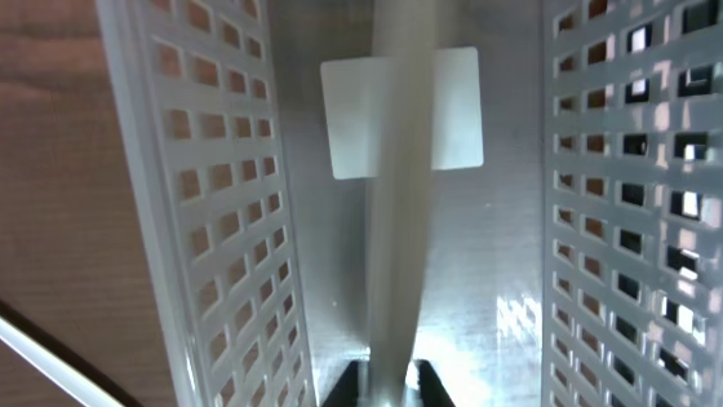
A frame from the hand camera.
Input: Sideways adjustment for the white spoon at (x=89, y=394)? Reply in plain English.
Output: The side offset from the fingertips to the white spoon at (x=89, y=394) works out to 13.4 centimeters left.
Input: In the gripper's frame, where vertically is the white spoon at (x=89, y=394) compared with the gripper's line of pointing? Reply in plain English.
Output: From the hand camera's perspective, the white spoon at (x=89, y=394) is offset from the gripper centerline by 7.8 centimeters down.
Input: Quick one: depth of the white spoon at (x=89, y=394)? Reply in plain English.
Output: By my estimate, the white spoon at (x=89, y=394) is 19.0 centimeters from the camera.
